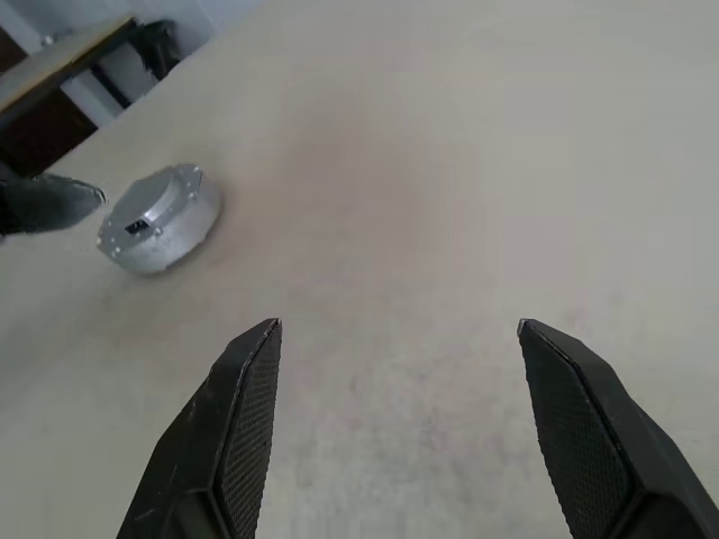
> Does the surface at x=265, y=376 or the motor housing at x=157, y=219 sit farther from the camera?
the motor housing at x=157, y=219
> If I'm looking through this camera, how far away is the surface at x=391, y=329?
19.9 centimeters
> Report the depth value at the surface at x=598, y=511.
7.0 centimeters
> i need the depth for the surface at x=394, y=506
15.3 centimeters
> What depth does the camera see the surface at x=571, y=398 at?
7.8 centimeters
> How far is the surface at x=343, y=490 from where the picture was taken?
16.4 centimeters
> From this vantage point, how far off is the surface at x=362, y=407?
18.3 centimeters
